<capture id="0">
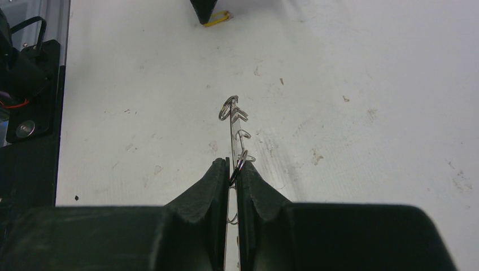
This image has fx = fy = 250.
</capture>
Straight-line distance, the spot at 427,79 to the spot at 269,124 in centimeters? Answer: 22.5
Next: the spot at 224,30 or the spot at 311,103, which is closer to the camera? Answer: spot at 311,103
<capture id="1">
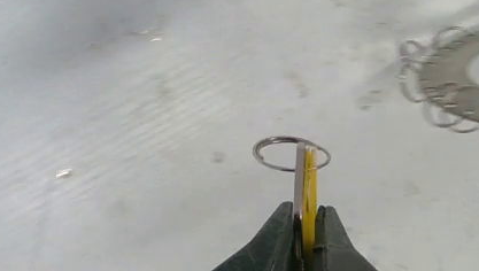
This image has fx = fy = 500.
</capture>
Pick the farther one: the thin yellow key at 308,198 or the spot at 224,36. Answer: spot at 224,36
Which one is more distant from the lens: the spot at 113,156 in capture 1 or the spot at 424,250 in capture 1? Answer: spot at 424,250 in capture 1
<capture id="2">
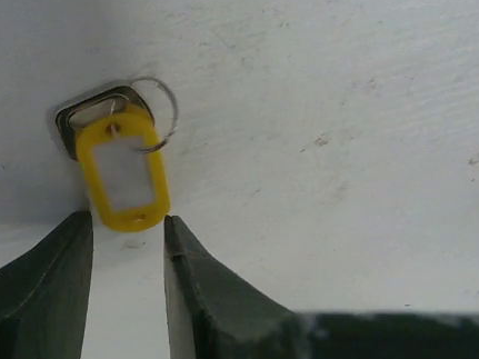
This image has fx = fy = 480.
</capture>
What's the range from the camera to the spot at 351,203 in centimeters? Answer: 19.5
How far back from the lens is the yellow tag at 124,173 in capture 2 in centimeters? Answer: 13.4
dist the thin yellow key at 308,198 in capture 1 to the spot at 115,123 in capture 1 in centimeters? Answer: 15.9
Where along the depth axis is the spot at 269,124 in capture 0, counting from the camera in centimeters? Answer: 33.4
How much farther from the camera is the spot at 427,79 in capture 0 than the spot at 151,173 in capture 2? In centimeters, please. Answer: 19.3
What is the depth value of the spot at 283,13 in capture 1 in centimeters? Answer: 26.9
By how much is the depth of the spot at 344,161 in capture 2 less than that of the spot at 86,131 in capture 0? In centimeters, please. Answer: 19.3
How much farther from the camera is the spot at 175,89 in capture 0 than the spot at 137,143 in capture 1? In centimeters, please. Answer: 11.0
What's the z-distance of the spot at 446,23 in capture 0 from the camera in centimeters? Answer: 36.5
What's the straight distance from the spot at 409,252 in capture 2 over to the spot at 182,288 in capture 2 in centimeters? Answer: 18.0
